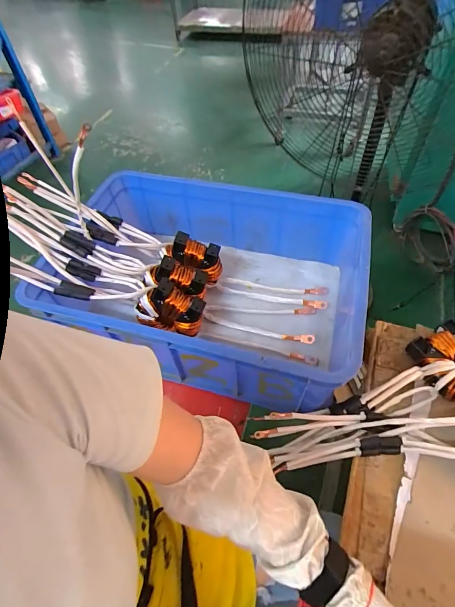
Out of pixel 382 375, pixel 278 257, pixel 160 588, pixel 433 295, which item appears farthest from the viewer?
pixel 433 295

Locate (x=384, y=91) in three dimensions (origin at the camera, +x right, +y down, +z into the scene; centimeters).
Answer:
(42.3, -57.1, 90.3)

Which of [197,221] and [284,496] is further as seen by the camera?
[197,221]

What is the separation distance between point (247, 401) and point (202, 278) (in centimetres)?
27.2

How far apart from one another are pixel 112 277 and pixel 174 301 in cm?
14.9

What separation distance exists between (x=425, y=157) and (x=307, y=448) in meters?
1.632

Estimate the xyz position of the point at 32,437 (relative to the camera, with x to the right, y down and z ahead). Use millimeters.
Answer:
(-111, 77, 191)

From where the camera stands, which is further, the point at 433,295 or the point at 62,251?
the point at 433,295

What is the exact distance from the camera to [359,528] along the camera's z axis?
1.674 feet

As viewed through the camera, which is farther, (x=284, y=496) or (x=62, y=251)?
(x=62, y=251)

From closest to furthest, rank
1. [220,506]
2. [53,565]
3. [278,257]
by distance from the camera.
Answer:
[53,565] → [220,506] → [278,257]

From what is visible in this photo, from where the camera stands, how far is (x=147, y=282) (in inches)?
27.87

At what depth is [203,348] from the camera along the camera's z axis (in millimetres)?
539

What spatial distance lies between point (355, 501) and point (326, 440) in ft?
0.317

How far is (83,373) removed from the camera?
0.760ft

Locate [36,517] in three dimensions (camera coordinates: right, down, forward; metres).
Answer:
(-0.109, 0.123, 0.192)

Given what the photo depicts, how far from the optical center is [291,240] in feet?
2.793

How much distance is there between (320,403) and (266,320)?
0.739 ft

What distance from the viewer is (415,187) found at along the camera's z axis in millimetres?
1764

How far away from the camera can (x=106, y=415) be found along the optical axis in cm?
23.6

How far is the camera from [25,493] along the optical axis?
0.188 m

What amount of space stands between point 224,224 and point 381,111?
57.8cm

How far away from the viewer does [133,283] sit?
694 mm
